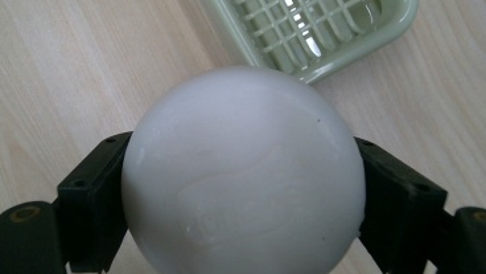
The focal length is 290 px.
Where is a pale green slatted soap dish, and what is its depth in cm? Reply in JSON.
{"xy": [301, 19], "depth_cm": 15.4}
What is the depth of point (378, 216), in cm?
7.4
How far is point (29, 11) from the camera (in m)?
0.172
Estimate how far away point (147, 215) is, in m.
0.074
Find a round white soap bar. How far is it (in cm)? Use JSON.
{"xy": [243, 184], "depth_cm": 6.8}
